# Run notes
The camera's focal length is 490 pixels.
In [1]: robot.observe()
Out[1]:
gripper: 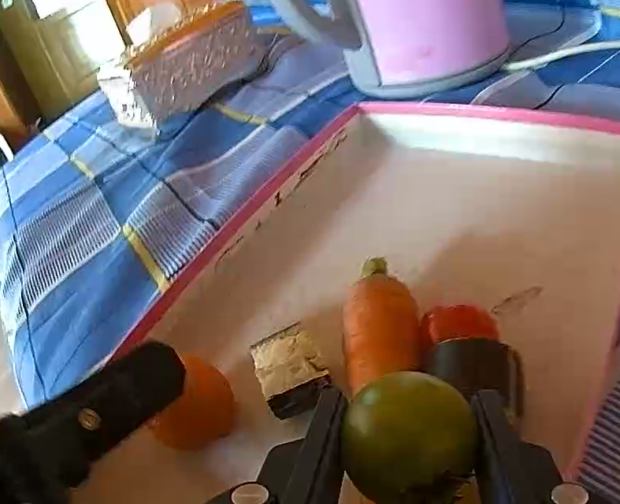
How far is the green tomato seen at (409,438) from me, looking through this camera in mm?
~95 mm
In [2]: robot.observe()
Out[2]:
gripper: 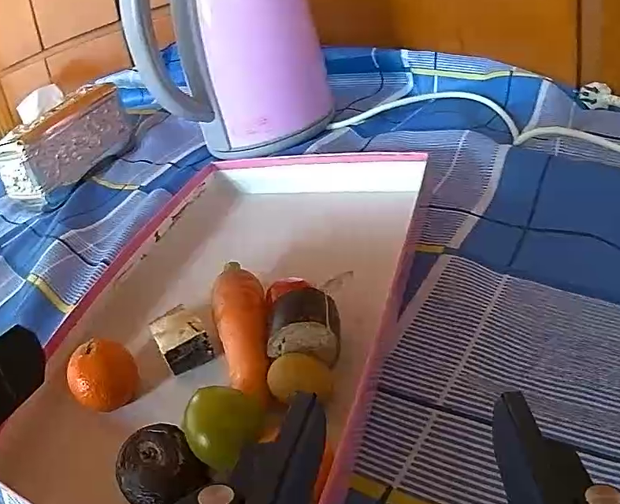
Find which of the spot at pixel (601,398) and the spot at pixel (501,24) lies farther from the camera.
The spot at pixel (501,24)
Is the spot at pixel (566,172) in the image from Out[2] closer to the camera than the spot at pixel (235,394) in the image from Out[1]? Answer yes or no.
No
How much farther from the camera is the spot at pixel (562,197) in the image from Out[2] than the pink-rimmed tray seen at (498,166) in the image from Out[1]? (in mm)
55 mm
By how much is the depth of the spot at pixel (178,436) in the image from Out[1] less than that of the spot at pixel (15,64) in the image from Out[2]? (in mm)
932 mm
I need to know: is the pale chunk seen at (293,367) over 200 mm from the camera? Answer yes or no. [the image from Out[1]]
No
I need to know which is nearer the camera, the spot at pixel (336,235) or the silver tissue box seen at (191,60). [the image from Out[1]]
The spot at pixel (336,235)
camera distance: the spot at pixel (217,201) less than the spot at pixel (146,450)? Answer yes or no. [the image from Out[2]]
No
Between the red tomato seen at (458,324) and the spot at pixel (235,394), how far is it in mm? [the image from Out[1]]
~102 mm
